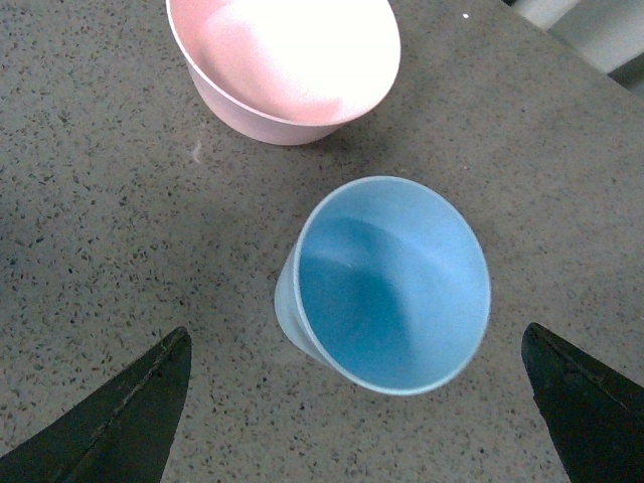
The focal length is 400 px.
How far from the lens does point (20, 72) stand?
19.5 cm

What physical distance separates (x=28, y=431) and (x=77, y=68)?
0.17 m

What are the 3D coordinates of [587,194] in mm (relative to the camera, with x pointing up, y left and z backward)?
(40, -205, -308)

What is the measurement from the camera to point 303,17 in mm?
246

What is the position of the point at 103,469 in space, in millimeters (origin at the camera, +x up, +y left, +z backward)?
(-37, 36, -65)

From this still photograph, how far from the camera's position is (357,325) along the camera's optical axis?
8.39 inches

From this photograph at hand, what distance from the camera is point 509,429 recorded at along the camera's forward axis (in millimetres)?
233

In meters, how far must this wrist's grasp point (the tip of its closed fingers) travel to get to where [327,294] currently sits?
0.11

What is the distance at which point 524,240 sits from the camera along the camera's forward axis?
0.27 m

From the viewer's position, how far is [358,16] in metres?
0.23

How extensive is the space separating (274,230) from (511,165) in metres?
0.18

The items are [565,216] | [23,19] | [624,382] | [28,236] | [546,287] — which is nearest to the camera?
[624,382]

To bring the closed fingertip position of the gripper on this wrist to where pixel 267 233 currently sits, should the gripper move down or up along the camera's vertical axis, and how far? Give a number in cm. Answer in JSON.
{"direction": "up", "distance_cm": 2.9}

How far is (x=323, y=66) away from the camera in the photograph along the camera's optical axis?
24.9 cm

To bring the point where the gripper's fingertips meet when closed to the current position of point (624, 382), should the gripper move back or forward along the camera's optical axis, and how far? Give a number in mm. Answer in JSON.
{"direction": "back", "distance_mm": 24}

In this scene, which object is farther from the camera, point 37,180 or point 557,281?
point 557,281

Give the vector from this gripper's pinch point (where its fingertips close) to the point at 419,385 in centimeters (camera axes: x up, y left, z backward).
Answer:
(-2.5, -2.5, -3.4)

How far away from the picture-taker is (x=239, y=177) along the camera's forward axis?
0.22 metres

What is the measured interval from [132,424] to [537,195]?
29.7 centimetres

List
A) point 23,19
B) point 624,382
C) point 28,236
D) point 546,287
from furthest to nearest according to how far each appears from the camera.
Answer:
1. point 546,287
2. point 23,19
3. point 28,236
4. point 624,382

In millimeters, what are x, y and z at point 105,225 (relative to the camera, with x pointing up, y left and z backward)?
(10, 103, -190)

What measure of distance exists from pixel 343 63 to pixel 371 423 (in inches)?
8.14

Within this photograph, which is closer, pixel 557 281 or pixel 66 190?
pixel 66 190

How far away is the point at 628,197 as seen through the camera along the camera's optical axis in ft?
1.06

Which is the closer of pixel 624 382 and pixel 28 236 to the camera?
pixel 624 382

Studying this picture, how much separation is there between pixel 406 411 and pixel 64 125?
0.23m

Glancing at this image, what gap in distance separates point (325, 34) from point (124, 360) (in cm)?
21.5
